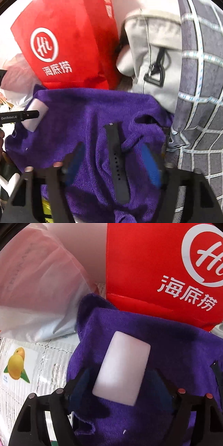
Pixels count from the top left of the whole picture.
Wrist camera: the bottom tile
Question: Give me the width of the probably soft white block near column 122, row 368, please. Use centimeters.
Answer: 4.9

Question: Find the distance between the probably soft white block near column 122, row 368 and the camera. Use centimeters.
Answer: 11.3

